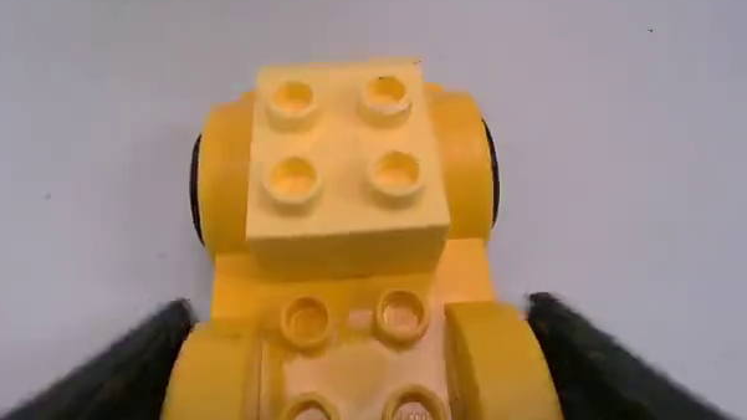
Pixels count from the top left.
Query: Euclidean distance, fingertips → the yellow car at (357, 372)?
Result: Approximately 0.6 in
